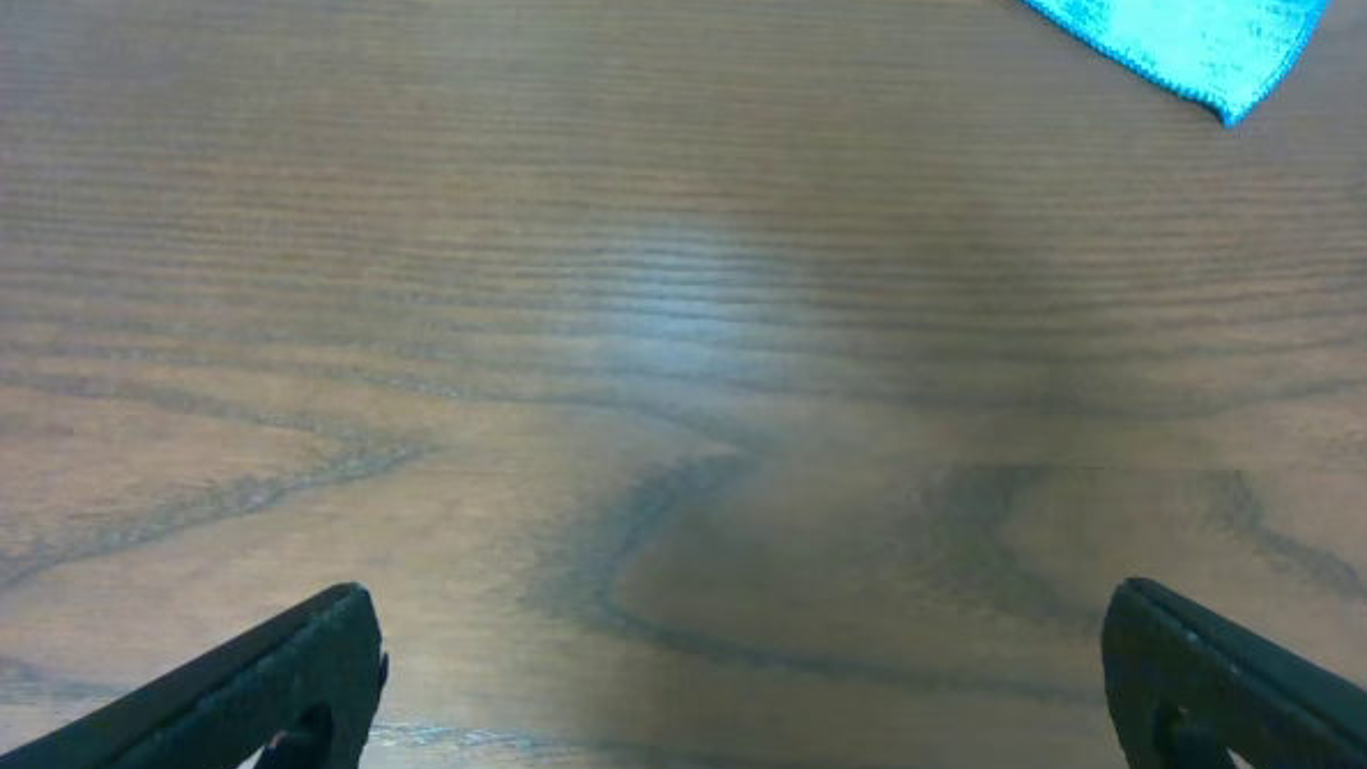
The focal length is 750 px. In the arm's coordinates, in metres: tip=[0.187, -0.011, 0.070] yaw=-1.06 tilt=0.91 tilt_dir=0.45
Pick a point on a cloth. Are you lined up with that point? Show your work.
Cloth: at (1204, 19)
Where the gripper would land if it went straight down: (703, 688)
Error right in the picture ≈ 0.173 m
Error up in the picture ≈ 0.218 m
Picture right, in the arm's axes = (cos(yaw), sin(yaw)) = (cos(-1.06), sin(-1.06)) = (0.489, -0.872)
Picture up, in the arm's axes = (-sin(yaw), cos(yaw)) = (0.872, 0.489)
Move = error right * picture right + error up * picture up = 0.173 * (0.489, -0.872) + 0.218 * (0.872, 0.489) = (0.275, -0.044) m
New position = tip + move = (0.187, -0.011) + (0.275, -0.044) = (0.462, -0.055) m
Distance to move = sqrt(0.275^2 + (-0.044)^2) = 0.278 m
Lined up (within 0.02 m)? 0.278 >= 0.02, so no
